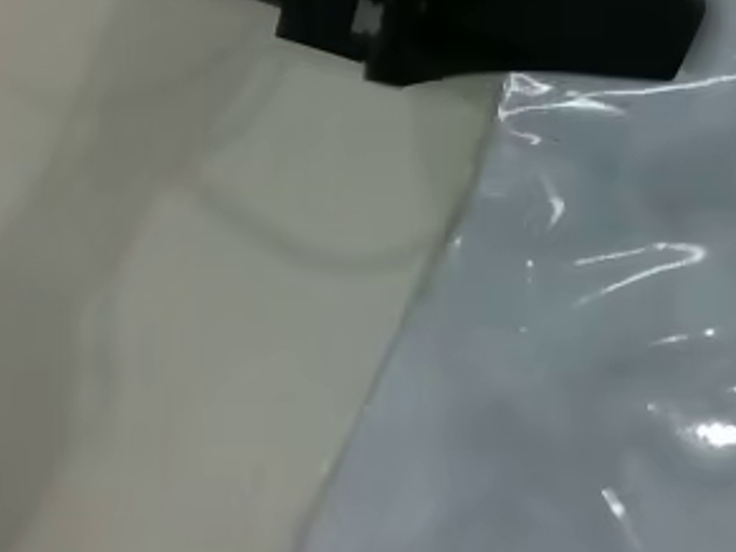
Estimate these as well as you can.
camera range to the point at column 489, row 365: 40 centimeters
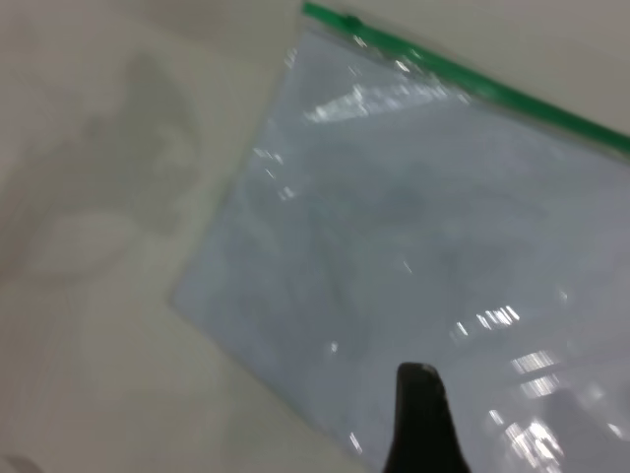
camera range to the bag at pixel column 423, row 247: 36 centimeters
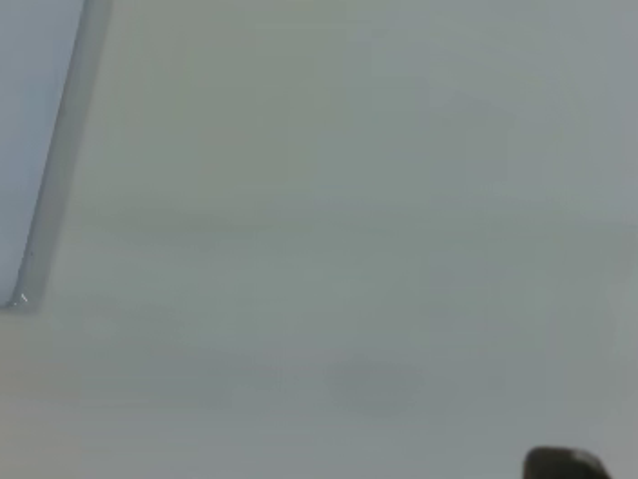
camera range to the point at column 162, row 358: 50 centimeters
